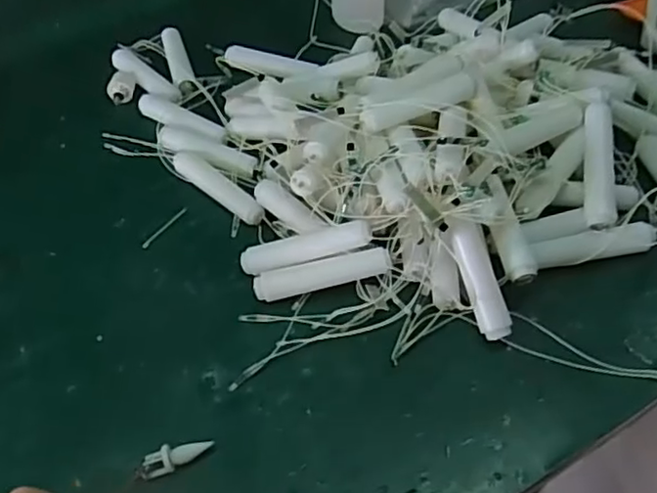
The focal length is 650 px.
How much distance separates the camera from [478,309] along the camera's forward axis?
15.40 inches

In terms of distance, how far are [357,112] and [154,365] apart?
0.699 feet

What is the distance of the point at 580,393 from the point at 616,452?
0.38 meters

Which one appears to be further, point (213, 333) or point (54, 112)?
point (54, 112)

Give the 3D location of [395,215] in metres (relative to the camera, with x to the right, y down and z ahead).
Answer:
(0.042, -0.019, 0.402)

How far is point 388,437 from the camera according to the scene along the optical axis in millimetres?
367

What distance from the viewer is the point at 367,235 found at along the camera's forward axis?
410 mm

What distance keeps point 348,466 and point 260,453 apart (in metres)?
0.05

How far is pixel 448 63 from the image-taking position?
0.47 metres

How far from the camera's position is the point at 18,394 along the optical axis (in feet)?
1.32

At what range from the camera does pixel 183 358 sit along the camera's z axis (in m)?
0.40

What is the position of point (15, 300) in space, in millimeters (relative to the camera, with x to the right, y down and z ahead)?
(-217, 38, 448)

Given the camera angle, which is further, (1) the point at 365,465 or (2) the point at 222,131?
(2) the point at 222,131

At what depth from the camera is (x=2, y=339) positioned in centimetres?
42.6

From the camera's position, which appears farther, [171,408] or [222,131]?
[222,131]

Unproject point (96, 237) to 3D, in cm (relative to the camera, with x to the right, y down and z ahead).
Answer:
(-17.1, -0.7, 47.8)

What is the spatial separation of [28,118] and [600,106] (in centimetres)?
46.0

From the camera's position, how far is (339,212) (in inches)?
16.76

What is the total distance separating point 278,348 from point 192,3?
412 mm

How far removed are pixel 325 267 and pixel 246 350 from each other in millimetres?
72

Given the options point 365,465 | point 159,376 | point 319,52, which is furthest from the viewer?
point 319,52

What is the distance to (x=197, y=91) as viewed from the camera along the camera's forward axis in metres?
0.54

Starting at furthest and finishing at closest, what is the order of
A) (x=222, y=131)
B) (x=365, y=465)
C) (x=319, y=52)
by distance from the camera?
(x=319, y=52) > (x=222, y=131) > (x=365, y=465)
